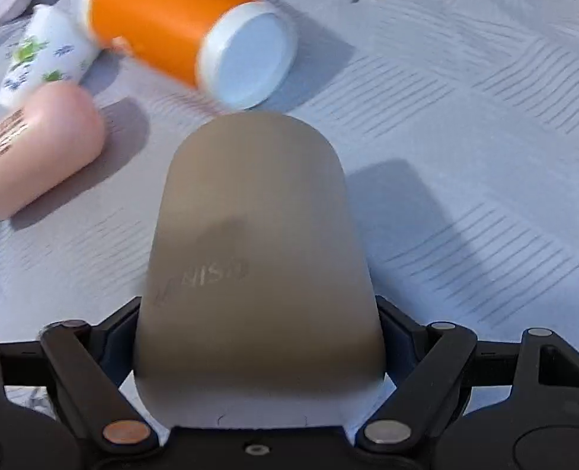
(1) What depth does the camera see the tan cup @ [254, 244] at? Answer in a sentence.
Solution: That's 11.2 cm.
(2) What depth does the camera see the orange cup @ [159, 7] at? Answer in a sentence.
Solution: That's 21.8 cm.
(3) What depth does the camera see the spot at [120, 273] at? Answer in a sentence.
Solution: That's 24.2 cm.
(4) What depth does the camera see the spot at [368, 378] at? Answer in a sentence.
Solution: That's 10.6 cm.
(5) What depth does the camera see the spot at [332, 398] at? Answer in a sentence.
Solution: That's 10.3 cm.
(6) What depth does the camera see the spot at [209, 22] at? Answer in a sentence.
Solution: That's 20.5 cm.
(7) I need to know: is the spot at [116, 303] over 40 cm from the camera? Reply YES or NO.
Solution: NO.
